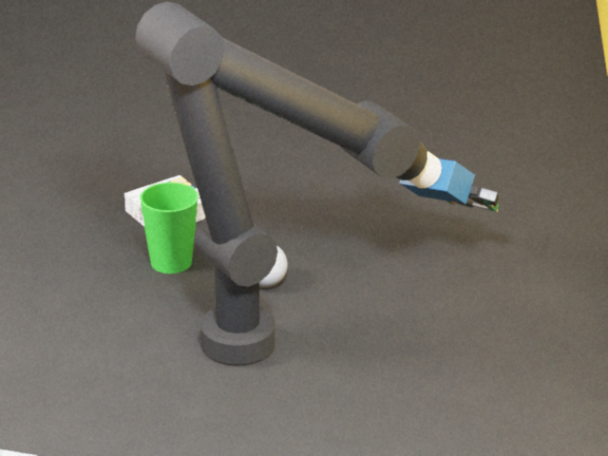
**Question:** What's the camera depth reading for the cup at [169, 224]? Say it as you would aloud.
**Answer:** two hundred forty-eight centimetres

**Question:** What's the camera depth reading for the point at [217, 280]? Say it as you would aloud.
**Answer:** two hundred thirty-four centimetres

**Question:** What's the camera depth reading for the point at [263, 284]? Say it as you would aloud.
**Answer:** two hundred forty-eight centimetres

**Question:** What's the camera depth reading for the point at [148, 3]? Say it as you would aloud.
**Answer:** three hundred twenty-one centimetres

